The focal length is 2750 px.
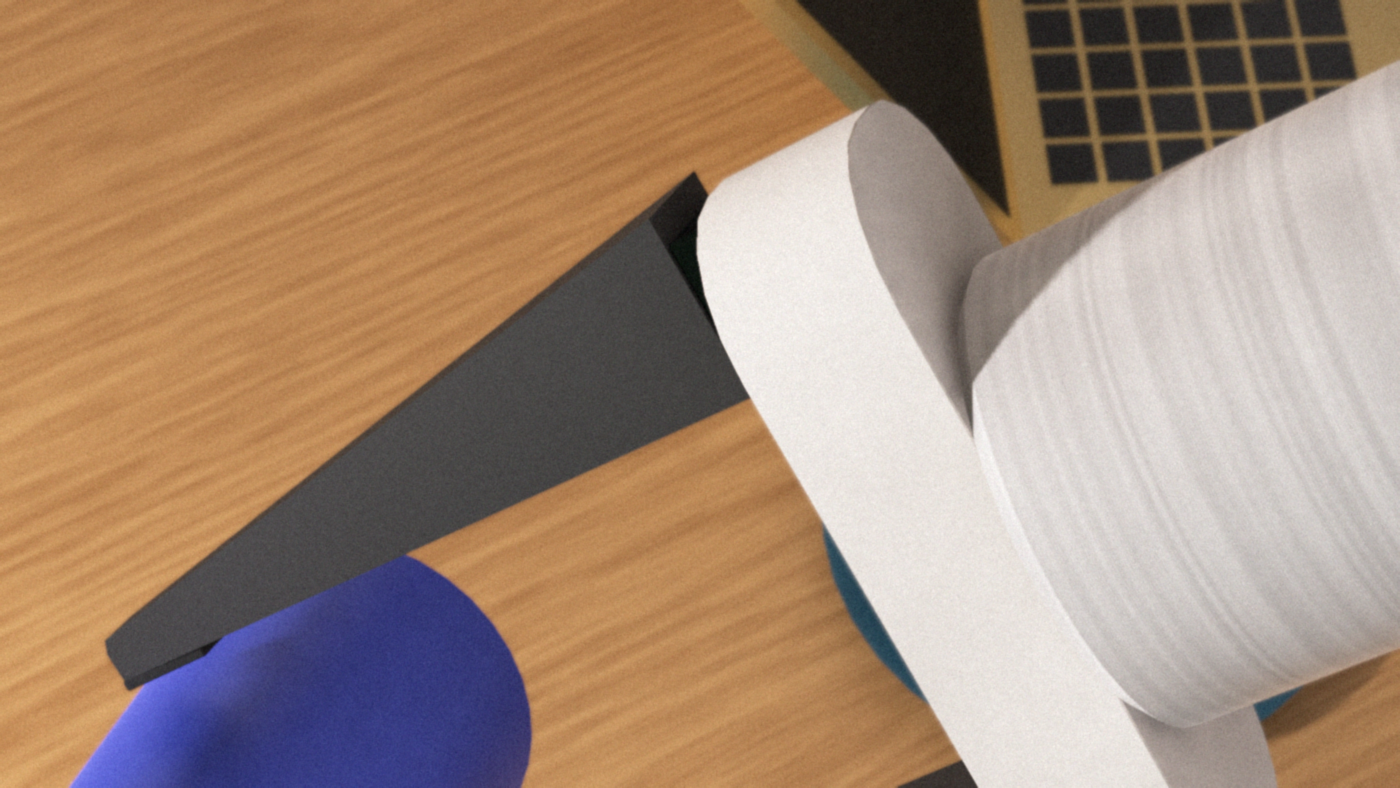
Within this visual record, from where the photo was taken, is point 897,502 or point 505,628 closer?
point 897,502

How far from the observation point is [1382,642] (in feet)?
1.174

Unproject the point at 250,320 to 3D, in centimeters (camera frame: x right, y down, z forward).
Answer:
(-14.7, -2.4, 90.1)

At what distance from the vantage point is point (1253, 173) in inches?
13.84

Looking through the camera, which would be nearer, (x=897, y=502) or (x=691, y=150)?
(x=897, y=502)

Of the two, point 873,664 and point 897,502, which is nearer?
point 897,502

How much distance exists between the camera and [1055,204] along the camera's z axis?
916 millimetres

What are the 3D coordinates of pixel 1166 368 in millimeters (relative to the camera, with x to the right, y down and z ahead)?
(59, -3, 345)

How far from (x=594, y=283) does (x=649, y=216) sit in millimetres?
12

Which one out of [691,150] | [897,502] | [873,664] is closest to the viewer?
[897,502]

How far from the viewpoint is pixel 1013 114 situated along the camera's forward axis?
3.065ft

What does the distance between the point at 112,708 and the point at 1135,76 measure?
0.401 m

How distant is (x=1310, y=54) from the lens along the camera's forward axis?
0.948 metres

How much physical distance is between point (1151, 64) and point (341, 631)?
1.806 feet

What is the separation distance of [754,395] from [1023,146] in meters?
0.576

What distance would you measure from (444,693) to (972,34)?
51.3cm

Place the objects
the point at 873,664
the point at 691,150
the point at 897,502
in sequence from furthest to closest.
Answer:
1. the point at 691,150
2. the point at 873,664
3. the point at 897,502

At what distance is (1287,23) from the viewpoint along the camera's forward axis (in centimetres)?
95.5

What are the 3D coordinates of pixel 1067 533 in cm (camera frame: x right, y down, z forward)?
(4.7, 1.8, 35.1)

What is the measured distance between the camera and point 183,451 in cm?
87.6

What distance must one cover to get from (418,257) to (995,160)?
194 millimetres

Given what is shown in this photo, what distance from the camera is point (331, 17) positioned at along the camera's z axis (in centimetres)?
96.5

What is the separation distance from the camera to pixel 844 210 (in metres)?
0.360
